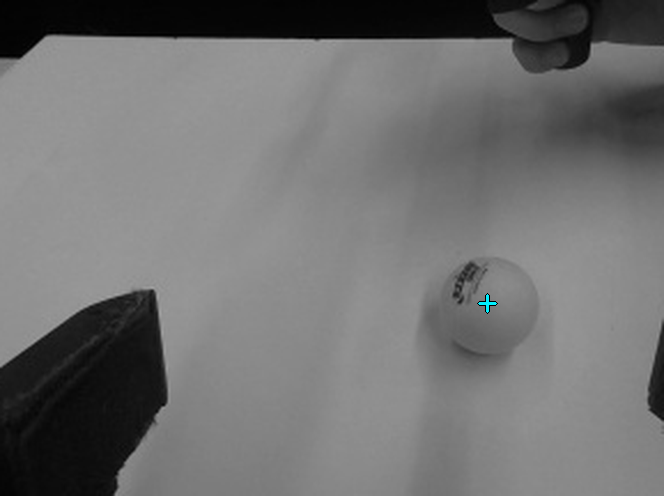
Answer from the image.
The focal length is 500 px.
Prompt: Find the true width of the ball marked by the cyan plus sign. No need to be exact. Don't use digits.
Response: Four centimetres.

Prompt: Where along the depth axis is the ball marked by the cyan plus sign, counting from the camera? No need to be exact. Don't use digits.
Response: Nineteen centimetres.

